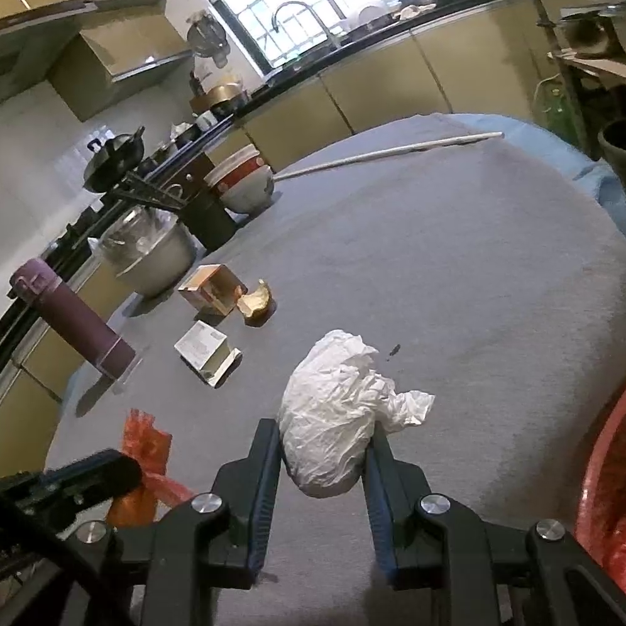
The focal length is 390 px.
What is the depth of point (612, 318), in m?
0.184
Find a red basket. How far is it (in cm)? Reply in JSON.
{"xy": [624, 451], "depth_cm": 19.2}
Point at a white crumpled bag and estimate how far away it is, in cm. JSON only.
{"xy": [335, 426], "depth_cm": 11.6}
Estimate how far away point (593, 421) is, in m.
0.183
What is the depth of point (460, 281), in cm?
28.0
